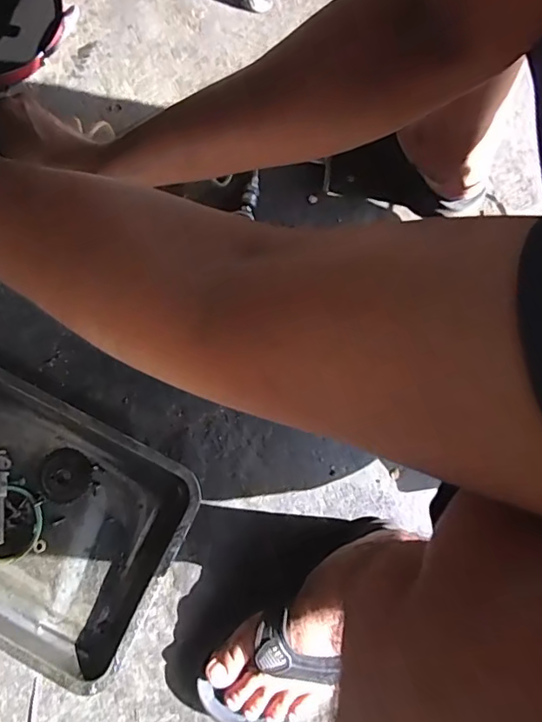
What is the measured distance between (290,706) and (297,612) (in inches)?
3.77

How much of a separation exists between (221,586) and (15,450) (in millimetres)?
289

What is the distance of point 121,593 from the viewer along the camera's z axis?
1.784 ft

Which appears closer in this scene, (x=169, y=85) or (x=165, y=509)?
(x=165, y=509)

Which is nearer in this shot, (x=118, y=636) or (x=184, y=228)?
(x=184, y=228)

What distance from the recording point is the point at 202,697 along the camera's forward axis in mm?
520

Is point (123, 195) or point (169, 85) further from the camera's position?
point (169, 85)

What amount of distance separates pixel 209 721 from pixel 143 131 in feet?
1.953

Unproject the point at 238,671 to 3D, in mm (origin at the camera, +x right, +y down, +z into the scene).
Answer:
(-39, 317, 520)

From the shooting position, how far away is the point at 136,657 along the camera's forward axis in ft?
1.773

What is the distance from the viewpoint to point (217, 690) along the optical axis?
0.518 metres

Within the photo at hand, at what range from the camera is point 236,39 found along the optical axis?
28.22 inches

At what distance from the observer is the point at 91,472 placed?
22.05 inches

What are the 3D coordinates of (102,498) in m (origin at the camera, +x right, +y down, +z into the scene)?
(-0.202, 0.161, 0.557)

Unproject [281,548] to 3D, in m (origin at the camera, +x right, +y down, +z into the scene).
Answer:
(0.005, 0.220, 0.599)

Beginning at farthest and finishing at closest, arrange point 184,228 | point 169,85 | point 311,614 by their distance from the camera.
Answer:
point 169,85 → point 311,614 → point 184,228

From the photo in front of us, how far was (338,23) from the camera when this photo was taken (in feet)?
1.054

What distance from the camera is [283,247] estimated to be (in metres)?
0.189

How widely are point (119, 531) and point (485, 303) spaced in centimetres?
53.6

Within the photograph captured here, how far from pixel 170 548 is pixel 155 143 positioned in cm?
40.7

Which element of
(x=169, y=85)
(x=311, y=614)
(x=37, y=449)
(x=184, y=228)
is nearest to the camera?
(x=184, y=228)

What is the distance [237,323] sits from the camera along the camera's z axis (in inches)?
6.64

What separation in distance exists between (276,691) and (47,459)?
0.345 m
